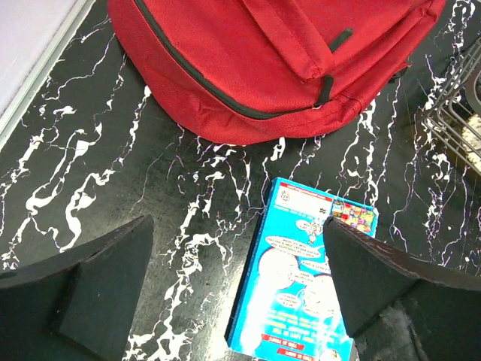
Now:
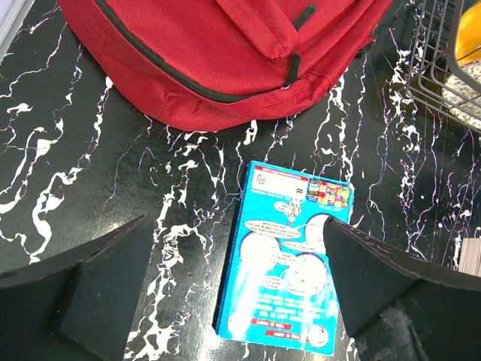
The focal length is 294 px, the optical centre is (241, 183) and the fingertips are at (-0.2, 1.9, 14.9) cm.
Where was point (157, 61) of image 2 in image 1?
[195, 75]
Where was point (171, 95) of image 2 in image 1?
[205, 108]
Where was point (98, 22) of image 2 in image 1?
[143, 36]
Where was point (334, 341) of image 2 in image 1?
out of view
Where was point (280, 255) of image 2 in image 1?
[298, 273]
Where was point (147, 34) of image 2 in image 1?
[188, 49]
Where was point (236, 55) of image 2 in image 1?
[271, 73]
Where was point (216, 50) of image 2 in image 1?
[252, 67]
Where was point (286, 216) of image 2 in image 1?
[307, 235]
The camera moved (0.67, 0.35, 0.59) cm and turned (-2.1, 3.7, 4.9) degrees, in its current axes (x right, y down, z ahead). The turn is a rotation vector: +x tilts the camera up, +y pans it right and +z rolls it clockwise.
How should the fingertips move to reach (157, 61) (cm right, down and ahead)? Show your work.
Match in image 1: (195, 75)
Lens distortion: small
Without the rotation = (195, 75) rotated by (2.1, -3.7, -4.9) degrees = (165, 66)
Disparity in x = 165 − 157 = 8 px, too small to triangulate
Estimated depth ≈ 25.5 cm
Right of the camera = (x − centre x) × depth ÷ focal length = (157 − 241) × 25.5 ÷ 294 = -7.3 cm
Down from the camera = (y − centre y) × depth ÷ focal length = (61 − 183) × 25.5 ÷ 294 = -10.6 cm
Offset = (right, down, depth) − fingertips = (-7.3, -10.6, 25.5) − (-0.2, 1.9, 14.9) = (-7.1, -12.5, 10.6) cm
If I closed now, would that point be between the fingertips? no
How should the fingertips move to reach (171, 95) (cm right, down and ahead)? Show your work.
Match in image 1: (205, 108)
Lens distortion: small
Without the rotation = (205, 108) rotated by (2.1, -3.7, -4.9) degrees = (178, 100)
Disparity in x = 178 − 171 = 7 px, too small to triangulate
Estimated depth ≈ 30.8 cm
Right of the camera = (x − centre x) × depth ÷ focal length = (171 − 241) × 30.8 ÷ 294 = -7.3 cm
Down from the camera = (y − centre y) × depth ÷ focal length = (95 − 183) × 30.8 ÷ 294 = -9.2 cm
Offset = (right, down, depth) − fingertips = (-7.3, -9.2, 30.8) − (-0.2, 1.9, 14.9) = (-7.1, -11.1, 15.9) cm
If I closed now, would that point be between the fingertips? no
